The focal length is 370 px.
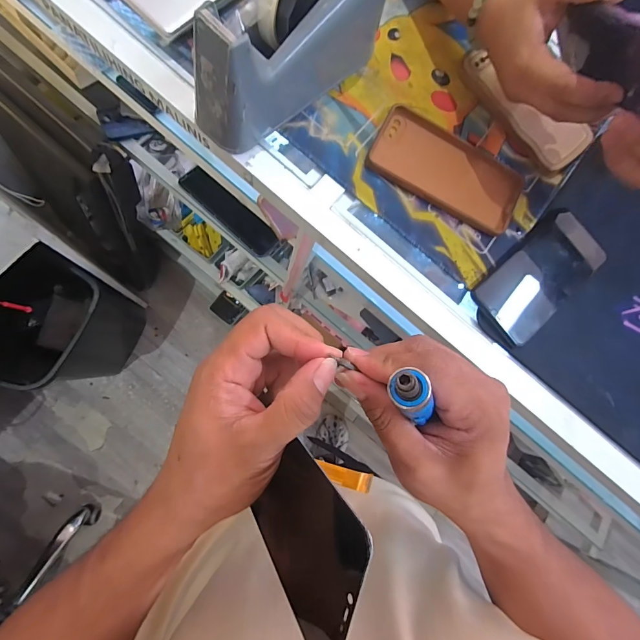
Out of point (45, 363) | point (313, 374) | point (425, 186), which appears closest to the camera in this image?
point (313, 374)

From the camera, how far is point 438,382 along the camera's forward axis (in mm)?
195

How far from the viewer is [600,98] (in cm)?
28.3

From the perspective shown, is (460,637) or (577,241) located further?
(577,241)

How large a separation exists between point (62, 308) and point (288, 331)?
4.212 feet

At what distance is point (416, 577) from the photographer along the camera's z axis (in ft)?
0.83

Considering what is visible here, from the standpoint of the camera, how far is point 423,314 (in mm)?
355

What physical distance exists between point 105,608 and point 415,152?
441 mm

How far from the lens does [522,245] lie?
1.245ft

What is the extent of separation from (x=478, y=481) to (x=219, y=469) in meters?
0.14

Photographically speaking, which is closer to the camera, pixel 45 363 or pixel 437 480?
pixel 437 480

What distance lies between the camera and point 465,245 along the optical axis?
0.37 meters

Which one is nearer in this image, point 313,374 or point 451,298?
point 313,374

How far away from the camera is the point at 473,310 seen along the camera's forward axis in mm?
363

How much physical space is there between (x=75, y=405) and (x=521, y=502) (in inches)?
54.72

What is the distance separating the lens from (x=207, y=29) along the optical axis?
0.25 meters

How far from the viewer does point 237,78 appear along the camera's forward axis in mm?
274

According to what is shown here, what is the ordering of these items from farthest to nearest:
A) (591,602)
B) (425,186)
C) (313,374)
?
1. (425,186)
2. (591,602)
3. (313,374)

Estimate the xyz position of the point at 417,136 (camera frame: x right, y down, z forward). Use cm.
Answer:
(10.1, -18.9, 38.0)

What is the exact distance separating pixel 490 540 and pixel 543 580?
60 millimetres

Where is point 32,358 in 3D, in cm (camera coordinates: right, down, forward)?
(-92.1, 12.3, 118.2)

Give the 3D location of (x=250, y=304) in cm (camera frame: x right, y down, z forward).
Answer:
(-20.2, -4.4, 107.7)

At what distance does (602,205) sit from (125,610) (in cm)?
55.7
